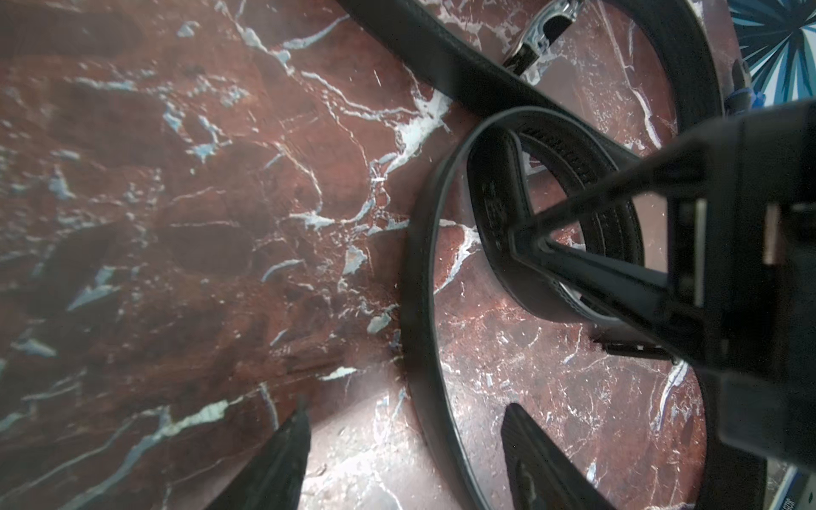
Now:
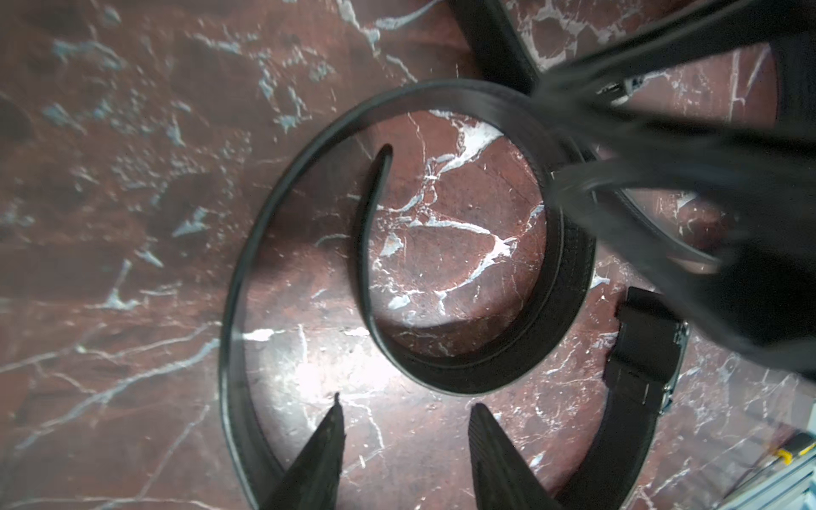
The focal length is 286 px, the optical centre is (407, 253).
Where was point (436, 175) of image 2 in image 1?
[383, 176]
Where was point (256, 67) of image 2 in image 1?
[157, 101]
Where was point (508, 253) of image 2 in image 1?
[479, 240]
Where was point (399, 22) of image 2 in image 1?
[307, 41]
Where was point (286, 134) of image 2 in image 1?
[204, 163]
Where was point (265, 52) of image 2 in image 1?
[166, 86]
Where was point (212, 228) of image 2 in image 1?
[124, 288]
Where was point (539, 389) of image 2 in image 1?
[562, 383]
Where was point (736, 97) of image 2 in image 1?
[625, 65]
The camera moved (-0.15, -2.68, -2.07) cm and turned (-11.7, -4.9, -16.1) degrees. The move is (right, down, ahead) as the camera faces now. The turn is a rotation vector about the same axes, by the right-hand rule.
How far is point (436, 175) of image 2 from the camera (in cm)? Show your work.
Match in image 1: (383, 176)
Lens distortion: small
Corrected for the turn = (383, 176) rotated by (11.7, 4.9, 16.1) degrees = (439, 109)
Parallax in y = 109 - 175 = -66 px
Pixels from centre = 109 - 253 = -144 px
Depth = (focal length · move down - pixels from centre · move ahead) / parallax = (286 · (-2.68) - (-144) · (-2.07)) / (-66) = (-766.48 - 298.08) / (-66) = -1064.56 / (-66) = 16.1 cm
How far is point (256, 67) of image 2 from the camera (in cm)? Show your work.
Match in image 1: (157, 101)
Lens distortion: small, but non-square pixels can throw off triangulation
Estimated depth ≈ 12.5 cm
